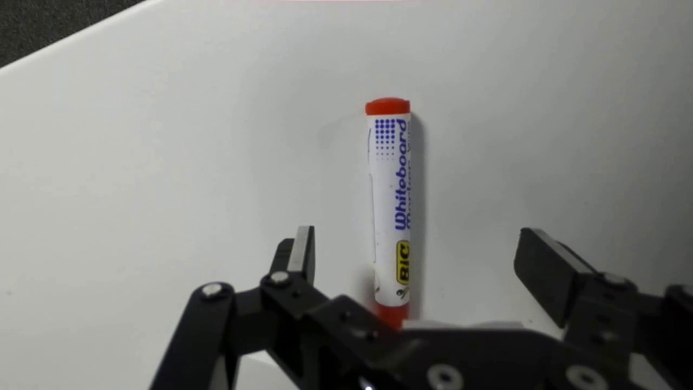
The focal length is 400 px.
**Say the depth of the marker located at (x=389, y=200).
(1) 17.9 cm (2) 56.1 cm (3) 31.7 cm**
(1)

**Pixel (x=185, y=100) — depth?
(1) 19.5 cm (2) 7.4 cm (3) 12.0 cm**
(1)

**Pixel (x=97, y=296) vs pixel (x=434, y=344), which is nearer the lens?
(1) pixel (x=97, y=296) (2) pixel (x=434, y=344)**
(2)

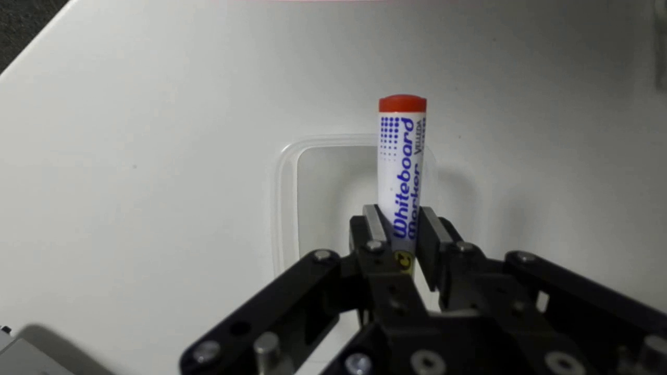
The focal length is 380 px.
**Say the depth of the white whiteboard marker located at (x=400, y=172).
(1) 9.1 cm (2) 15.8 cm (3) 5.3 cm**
(2)

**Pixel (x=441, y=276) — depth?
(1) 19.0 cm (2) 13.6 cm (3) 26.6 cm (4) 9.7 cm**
(2)

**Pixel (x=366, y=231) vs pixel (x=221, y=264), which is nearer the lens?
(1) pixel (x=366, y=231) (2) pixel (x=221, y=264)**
(1)

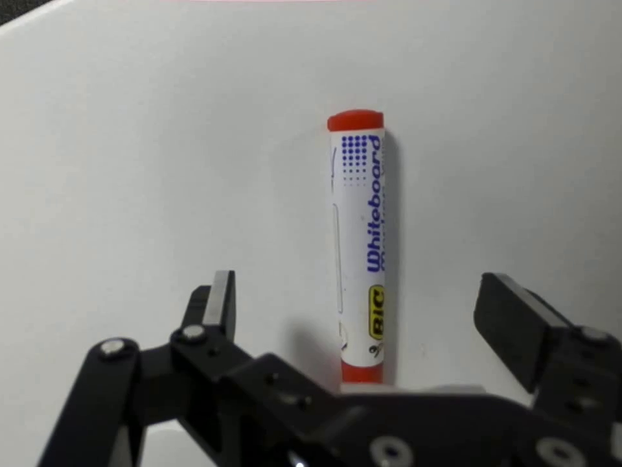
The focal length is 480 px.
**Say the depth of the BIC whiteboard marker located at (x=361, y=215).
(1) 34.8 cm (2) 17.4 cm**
(2)

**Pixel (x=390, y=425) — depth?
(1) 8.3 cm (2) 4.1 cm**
(1)

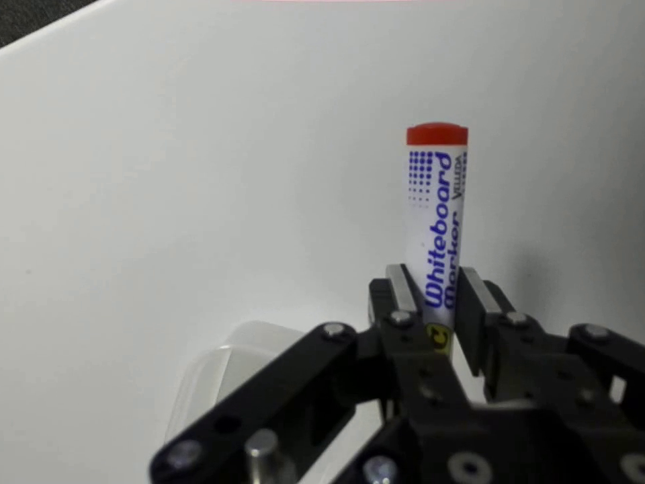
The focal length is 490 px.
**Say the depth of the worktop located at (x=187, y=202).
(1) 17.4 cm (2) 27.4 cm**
(2)

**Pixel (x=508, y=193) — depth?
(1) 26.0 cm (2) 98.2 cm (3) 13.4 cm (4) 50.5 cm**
(1)

